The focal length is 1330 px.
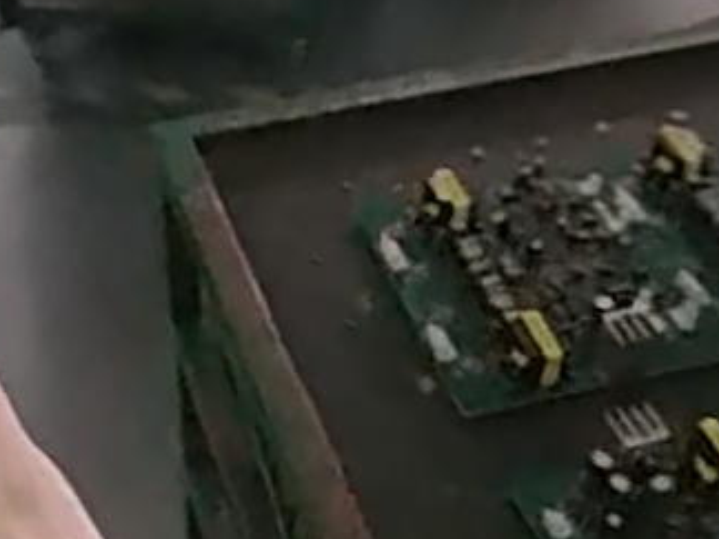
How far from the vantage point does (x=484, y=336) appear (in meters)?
0.64

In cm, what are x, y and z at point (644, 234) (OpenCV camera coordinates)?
(14.5, -1.7, 70.7)

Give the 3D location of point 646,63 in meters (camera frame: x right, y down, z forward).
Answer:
(0.173, -0.125, 0.847)

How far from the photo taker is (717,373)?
2.096 feet

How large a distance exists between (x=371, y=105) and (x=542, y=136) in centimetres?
9.9

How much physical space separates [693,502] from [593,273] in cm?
14.6

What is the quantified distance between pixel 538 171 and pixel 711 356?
0.468ft

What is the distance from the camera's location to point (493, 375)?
0.62 metres

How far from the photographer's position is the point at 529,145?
0.76 meters

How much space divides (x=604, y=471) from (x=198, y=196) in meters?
0.25

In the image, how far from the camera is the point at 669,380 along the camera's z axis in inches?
24.72

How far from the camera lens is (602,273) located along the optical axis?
68.6 centimetres

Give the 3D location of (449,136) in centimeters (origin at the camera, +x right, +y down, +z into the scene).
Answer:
(4.9, -7.5, 76.9)

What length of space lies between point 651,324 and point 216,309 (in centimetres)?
20.5

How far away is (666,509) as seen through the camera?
0.57m

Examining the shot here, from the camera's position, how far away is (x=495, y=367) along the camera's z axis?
627 mm

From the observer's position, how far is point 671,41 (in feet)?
2.79

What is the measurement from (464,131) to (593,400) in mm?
212

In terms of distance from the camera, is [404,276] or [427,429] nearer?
[427,429]
